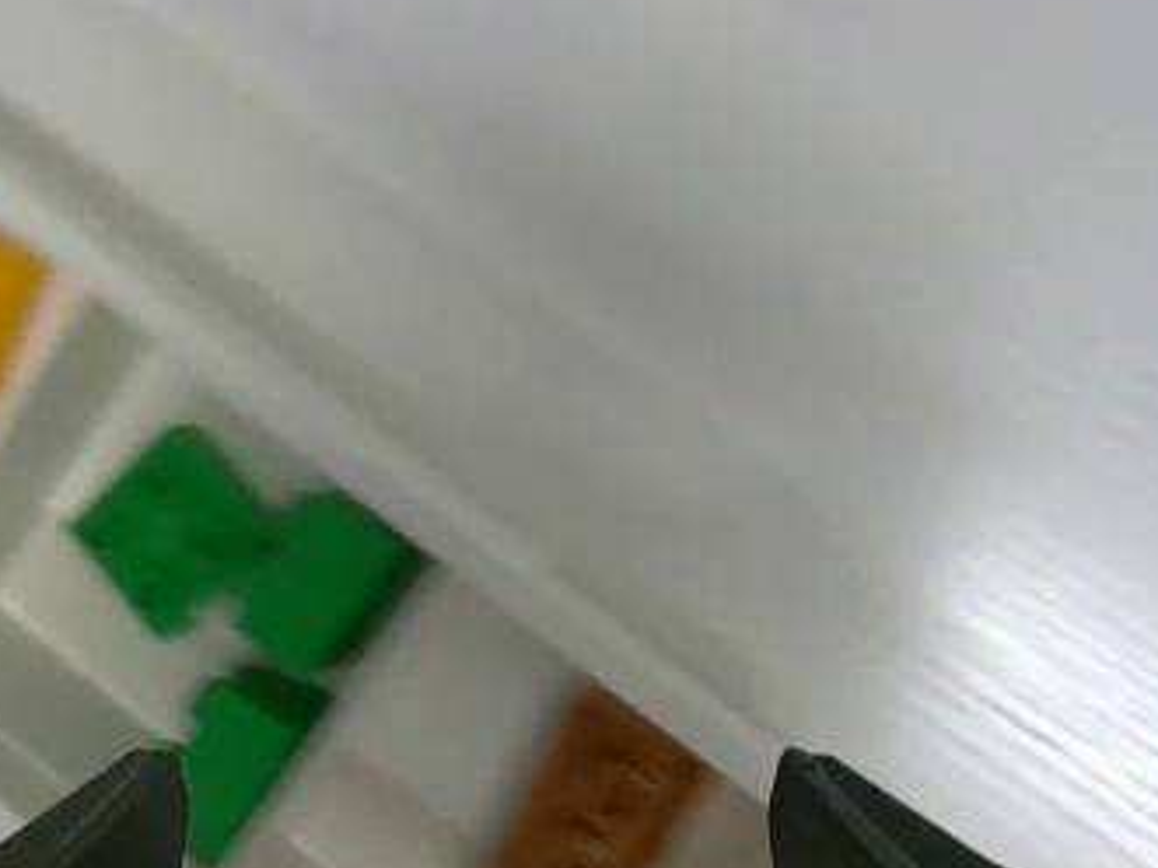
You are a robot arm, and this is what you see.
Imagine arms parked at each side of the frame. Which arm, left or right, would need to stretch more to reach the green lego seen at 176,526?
Right
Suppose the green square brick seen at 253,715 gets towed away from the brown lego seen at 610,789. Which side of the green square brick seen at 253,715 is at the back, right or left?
Right
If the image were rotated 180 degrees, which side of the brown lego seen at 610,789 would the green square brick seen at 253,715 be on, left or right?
Right
